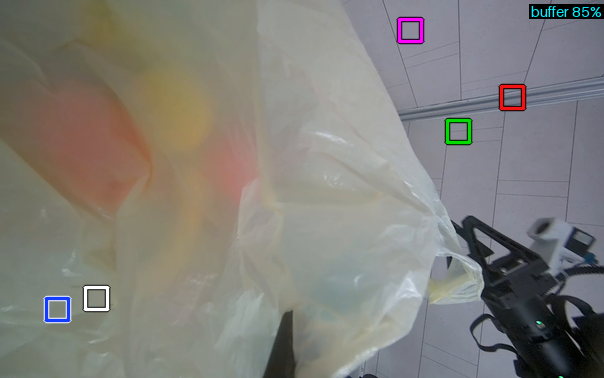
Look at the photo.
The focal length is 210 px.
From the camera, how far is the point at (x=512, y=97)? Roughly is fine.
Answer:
626 millimeters
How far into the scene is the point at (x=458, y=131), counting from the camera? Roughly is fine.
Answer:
736 millimeters
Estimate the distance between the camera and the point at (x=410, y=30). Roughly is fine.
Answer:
495 millimeters
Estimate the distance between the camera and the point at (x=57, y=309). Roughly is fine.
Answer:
139 millimeters
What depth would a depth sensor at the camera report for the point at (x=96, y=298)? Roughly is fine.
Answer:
154 millimeters
